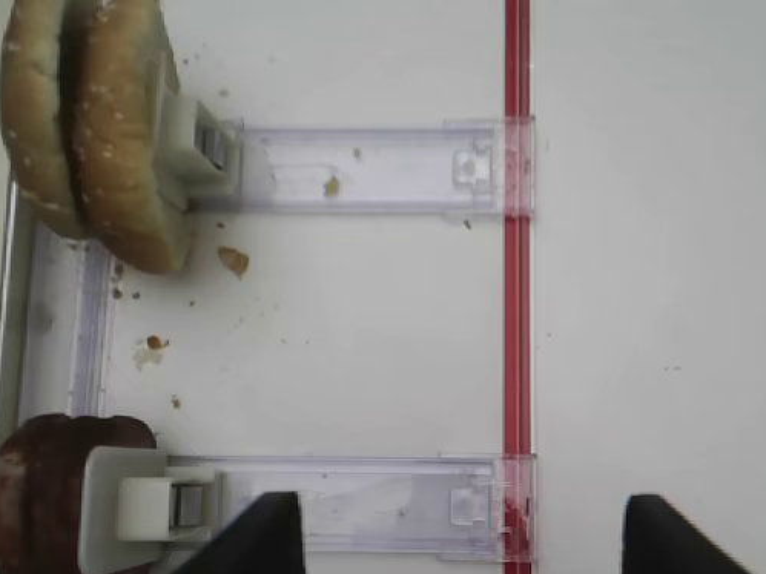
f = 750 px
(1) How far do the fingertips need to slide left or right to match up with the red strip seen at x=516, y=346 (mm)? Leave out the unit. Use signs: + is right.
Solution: +21
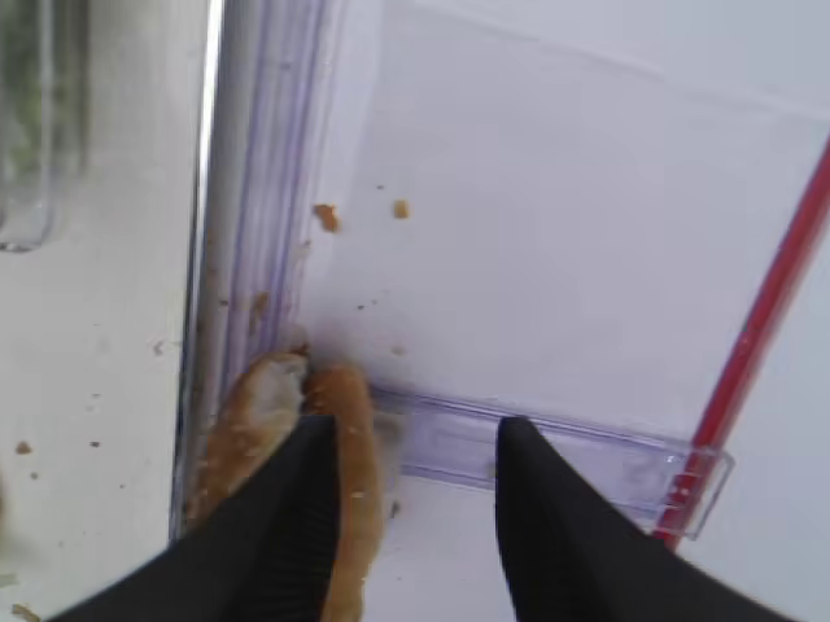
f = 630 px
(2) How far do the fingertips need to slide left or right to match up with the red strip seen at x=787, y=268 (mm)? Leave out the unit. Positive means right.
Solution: +121
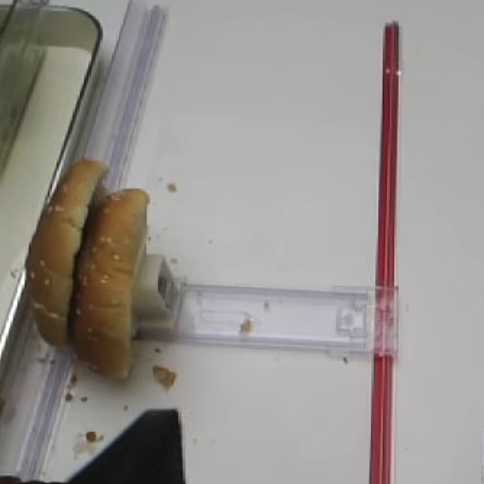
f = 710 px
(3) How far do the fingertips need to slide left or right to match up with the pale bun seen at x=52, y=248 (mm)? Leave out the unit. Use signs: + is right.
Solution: -116
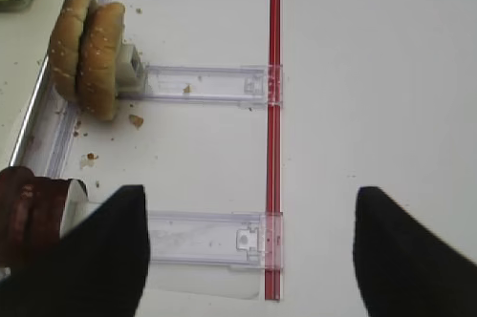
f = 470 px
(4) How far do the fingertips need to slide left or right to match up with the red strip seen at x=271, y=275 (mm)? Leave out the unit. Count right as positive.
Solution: +14
